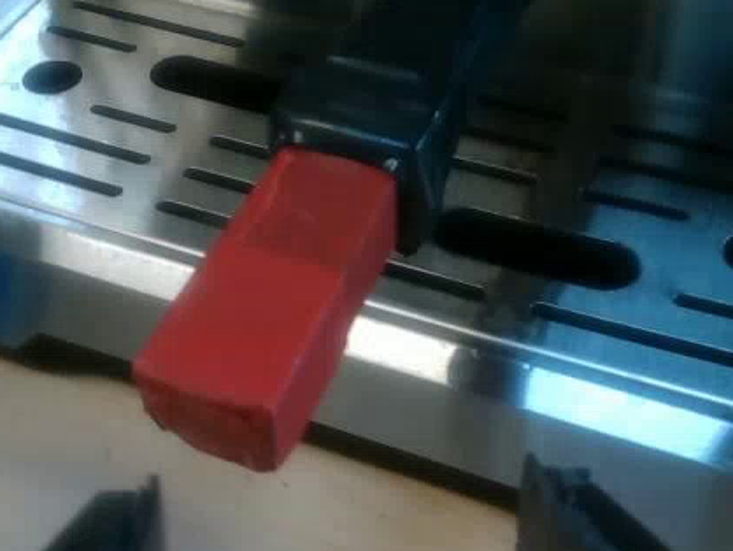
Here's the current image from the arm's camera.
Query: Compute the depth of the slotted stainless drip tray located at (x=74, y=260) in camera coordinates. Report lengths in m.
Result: 0.302
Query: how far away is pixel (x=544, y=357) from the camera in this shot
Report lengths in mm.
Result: 267
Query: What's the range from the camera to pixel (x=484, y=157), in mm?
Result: 323
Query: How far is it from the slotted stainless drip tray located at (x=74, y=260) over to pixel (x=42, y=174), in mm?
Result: 39
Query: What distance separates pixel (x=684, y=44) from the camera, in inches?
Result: 12.8
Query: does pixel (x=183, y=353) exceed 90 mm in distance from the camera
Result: Yes.
